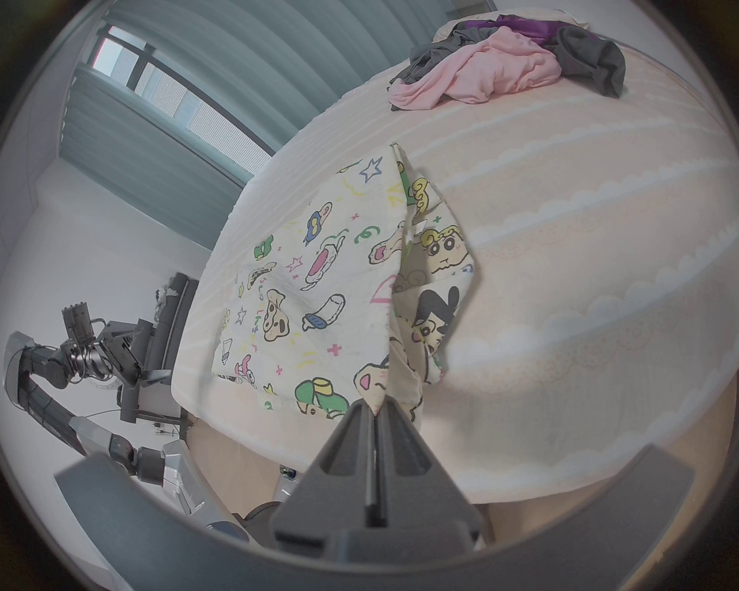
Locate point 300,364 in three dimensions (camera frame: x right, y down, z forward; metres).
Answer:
(-0.048, 0.048, 0.133)

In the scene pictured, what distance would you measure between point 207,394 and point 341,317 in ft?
1.265

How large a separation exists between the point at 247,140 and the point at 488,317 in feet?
6.500

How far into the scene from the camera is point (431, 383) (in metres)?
0.109

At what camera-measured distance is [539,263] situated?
0.327 feet

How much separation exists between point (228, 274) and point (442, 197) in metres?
0.548

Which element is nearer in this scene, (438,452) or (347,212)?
(438,452)

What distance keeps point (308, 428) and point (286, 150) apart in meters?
1.168

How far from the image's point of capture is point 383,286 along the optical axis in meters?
0.115

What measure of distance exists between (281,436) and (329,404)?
0.339 ft

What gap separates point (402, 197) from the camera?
0.481ft

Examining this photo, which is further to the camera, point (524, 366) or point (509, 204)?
point (509, 204)

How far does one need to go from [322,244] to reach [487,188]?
0.157 metres

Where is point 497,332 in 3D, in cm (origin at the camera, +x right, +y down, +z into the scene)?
(7.5, 2.1, 10.2)

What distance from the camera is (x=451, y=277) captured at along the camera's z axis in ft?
0.373

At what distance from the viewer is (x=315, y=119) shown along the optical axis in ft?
2.829

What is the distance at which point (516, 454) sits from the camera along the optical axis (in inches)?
2.82

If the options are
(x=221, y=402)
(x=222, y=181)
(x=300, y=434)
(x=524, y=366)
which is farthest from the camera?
(x=222, y=181)

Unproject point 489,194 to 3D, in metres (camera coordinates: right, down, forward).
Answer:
(0.098, -0.083, 0.137)

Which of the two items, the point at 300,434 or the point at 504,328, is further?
the point at 300,434

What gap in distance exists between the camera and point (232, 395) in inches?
9.40

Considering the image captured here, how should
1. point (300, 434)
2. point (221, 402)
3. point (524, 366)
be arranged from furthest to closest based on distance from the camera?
point (221, 402) → point (300, 434) → point (524, 366)

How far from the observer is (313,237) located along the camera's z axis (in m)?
0.204
